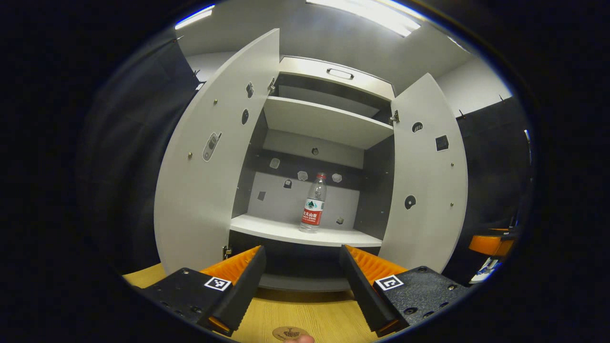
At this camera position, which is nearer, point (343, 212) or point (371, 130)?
point (371, 130)

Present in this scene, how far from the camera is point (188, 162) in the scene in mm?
151

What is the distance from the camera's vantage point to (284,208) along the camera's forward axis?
603 mm

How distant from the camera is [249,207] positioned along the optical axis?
58.5 centimetres

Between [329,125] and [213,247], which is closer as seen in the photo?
[213,247]

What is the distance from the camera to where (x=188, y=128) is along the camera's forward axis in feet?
0.441

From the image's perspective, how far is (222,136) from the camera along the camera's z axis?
0.229 metres

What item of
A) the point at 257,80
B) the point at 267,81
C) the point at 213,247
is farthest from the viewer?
the point at 267,81

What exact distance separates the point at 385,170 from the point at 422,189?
21.3 centimetres

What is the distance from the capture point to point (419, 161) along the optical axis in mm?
313

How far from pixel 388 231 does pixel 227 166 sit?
454 millimetres

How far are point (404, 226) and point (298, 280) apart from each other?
366 millimetres

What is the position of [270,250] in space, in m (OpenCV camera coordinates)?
(-0.137, 0.354, 0.535)

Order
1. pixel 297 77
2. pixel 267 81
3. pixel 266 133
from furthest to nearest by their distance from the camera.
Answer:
1. pixel 266 133
2. pixel 297 77
3. pixel 267 81

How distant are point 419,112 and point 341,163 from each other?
1.353ft

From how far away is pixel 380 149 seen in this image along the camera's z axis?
54.8 centimetres

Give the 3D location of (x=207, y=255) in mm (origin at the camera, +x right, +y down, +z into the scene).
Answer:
(-181, 173, 202)

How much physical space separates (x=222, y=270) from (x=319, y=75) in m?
0.609

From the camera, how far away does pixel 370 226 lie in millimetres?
492

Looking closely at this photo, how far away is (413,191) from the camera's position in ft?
1.031

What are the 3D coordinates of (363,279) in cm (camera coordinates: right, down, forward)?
(4.1, 8.5, 7.6)

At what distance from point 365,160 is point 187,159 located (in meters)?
0.666

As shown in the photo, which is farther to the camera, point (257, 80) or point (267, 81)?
point (267, 81)
